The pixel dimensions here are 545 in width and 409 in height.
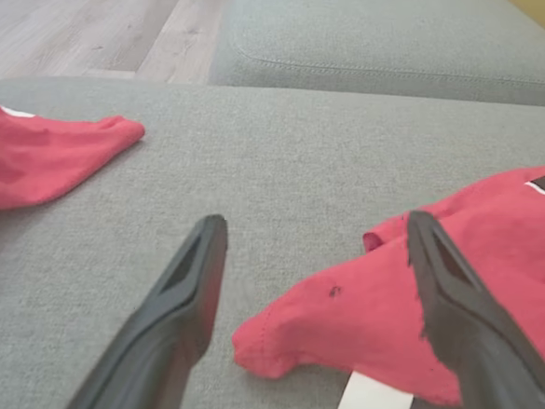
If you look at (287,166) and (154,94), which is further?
(154,94)

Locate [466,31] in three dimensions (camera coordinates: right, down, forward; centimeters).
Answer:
(28.6, -25.6, 63.7)

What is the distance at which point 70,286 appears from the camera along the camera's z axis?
239 millimetres

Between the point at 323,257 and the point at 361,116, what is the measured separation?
18.1cm

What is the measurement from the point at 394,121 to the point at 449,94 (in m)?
0.254

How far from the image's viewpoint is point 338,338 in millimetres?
188

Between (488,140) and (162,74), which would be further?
(162,74)

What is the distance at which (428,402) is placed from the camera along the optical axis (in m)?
0.196

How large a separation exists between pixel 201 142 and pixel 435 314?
0.282 meters

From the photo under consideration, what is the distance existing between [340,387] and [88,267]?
14.2 centimetres

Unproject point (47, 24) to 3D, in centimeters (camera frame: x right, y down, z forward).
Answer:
(-72.1, -58.2, 149.7)

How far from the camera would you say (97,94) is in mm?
413

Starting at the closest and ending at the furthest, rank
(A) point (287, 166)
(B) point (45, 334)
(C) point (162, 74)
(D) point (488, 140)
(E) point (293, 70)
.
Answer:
1. (B) point (45, 334)
2. (A) point (287, 166)
3. (D) point (488, 140)
4. (E) point (293, 70)
5. (C) point (162, 74)

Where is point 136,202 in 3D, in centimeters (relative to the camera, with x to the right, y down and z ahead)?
(-8.3, -0.1, 28.7)

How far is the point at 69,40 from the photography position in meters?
1.418

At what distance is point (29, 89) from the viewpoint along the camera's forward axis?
41.6 cm

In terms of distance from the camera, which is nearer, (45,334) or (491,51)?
(45,334)

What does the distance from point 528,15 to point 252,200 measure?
86.1 cm

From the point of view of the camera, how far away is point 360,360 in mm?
188

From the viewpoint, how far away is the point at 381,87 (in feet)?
1.918

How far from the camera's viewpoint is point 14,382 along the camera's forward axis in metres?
0.202

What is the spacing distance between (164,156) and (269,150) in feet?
0.245

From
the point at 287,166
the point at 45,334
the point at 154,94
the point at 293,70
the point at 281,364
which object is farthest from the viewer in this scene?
the point at 293,70
